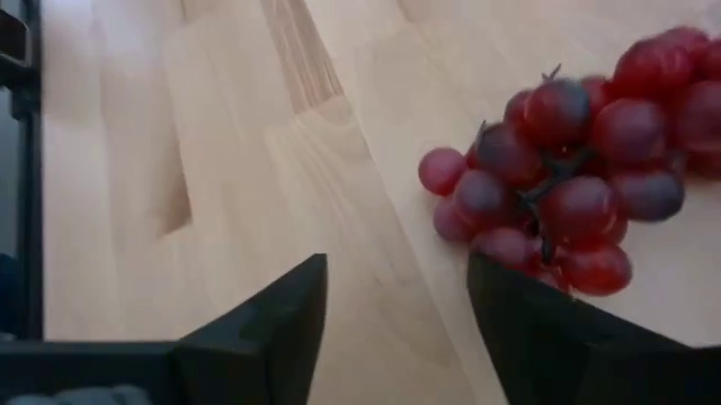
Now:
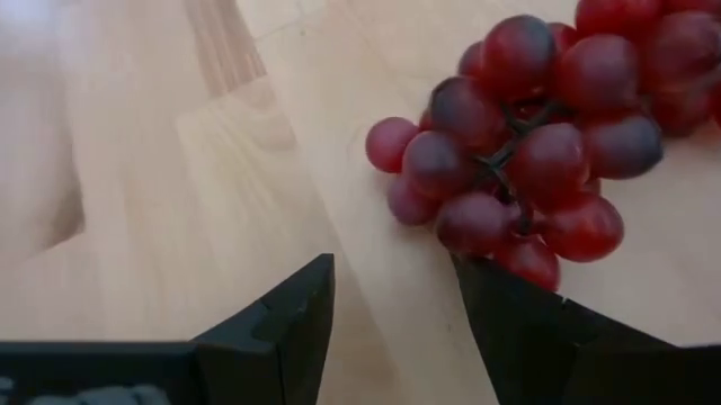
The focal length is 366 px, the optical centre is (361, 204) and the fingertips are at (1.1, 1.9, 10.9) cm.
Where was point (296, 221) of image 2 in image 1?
[370, 225]
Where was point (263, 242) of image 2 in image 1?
[341, 242]
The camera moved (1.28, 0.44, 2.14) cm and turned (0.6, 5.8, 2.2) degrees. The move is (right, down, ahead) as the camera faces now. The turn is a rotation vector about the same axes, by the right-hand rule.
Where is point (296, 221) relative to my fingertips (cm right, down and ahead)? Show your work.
In image 1: (370, 225)
Lens distortion: small
Corrected for the turn = (370, 225) rotated by (-0.6, -5.8, -2.2) degrees = (334, 229)
Shift in x = 334 − 296 = 38 px
Pixels from centre = 334 − 361 = -27 px
Depth = (focal length × move right − pixels from centre × move ahead) / shift = (366 × 1.28 − (-27) × 2.14) / 38 = (468.48 − (-57.78)) / 38 = 526.26 / 38 = 13.8 cm
Right of the camera = (x − centre x) × depth / focal length = (296 − 361) × 13.8 / 366 = -2.5 cm
Down from the camera = (y − centre y) × depth / focal length = (221 − 204) × 13.8 / 366 = 0.6 cm
From the fingertips = (right, down, depth) − fingertips = (-2.5, 0.6, 13.8) − (1.1, 1.9, 10.9) = (-3.6, -1.3, 2.9) cm
Is that point where the fingertips would close? no
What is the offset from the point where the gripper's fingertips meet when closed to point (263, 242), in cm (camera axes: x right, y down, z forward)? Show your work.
In image 1: (341, 242)
Lens distortion: small
Corrected for the turn = (341, 242) rotated by (-0.6, -5.8, -2.2) degrees = (305, 248)
Shift in x = 305 − 263 = 42 px
Pixels from centre = 305 − 361 = -56 px
Depth = (focal length × move right − pixels from centre × move ahead) / shift = (366 × 1.28 − (-56) × 2.14) / 42 = (468.48 − (-119.84)) / 42 = 588.32 / 42 = 14.0 cm
Right of the camera = (x − centre x) × depth / focal length = (263 − 361) × 14.0 / 366 = -3.7 cm
Down from the camera = (y − centre y) × depth / focal length = (242 − 204) × 14.0 / 366 = 1.5 cm
From the fingertips = (right, down, depth) − fingertips = (-3.7, 1.5, 14.0) − (1.1, 1.9, 10.9) = (-4.8, -0.4, 3.1) cm
Is that point where the fingertips would close? no
